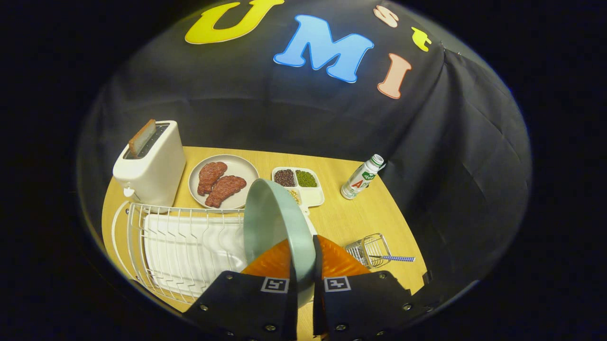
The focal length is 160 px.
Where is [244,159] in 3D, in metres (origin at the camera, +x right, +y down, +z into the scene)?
(-0.198, -0.061, 0.454)

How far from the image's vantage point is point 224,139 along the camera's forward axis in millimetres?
555

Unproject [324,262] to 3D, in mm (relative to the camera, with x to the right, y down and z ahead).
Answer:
(11, 66, 89)

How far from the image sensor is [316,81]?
480 millimetres

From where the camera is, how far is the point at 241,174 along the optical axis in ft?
1.423

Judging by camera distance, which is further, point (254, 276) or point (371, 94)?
point (371, 94)

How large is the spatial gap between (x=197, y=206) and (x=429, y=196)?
1.132m

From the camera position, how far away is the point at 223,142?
0.566 m

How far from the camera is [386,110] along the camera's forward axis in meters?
0.659

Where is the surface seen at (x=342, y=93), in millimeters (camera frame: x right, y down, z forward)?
(144, -398, 548)

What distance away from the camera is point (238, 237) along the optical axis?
0.962ft

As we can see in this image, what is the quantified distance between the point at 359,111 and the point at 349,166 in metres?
0.304

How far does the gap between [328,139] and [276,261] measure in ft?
2.303

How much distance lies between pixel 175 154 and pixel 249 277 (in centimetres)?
41.1

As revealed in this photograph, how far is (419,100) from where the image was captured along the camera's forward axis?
62.9cm

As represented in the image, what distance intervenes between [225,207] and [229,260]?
0.491 feet

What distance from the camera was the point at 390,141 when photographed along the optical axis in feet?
2.790

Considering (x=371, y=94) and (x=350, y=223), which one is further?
(x=371, y=94)

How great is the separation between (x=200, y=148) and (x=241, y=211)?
36.7cm

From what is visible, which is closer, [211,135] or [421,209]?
[211,135]

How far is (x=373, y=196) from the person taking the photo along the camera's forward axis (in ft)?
1.951

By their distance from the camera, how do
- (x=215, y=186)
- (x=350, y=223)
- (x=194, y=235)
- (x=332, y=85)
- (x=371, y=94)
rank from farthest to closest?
(x=371, y=94) → (x=332, y=85) → (x=350, y=223) → (x=215, y=186) → (x=194, y=235)

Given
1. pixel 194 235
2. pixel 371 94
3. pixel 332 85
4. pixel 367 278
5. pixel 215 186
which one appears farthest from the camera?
pixel 371 94
